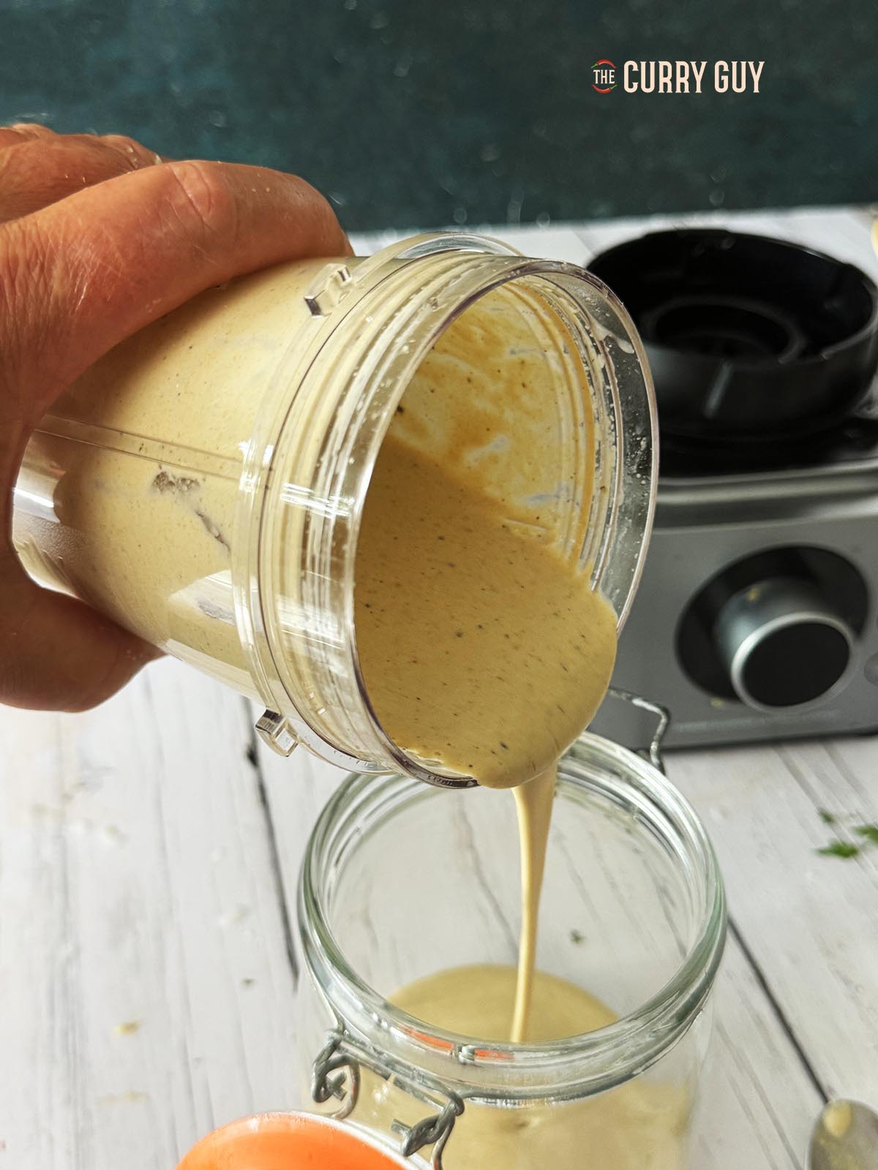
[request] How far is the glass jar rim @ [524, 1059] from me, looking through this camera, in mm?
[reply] 427
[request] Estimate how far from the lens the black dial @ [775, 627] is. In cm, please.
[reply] 54
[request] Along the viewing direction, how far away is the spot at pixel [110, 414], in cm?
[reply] 41
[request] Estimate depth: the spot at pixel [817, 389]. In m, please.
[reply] 0.55
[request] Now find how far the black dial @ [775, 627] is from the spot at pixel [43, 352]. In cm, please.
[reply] 23
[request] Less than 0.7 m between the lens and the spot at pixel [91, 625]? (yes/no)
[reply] Yes.
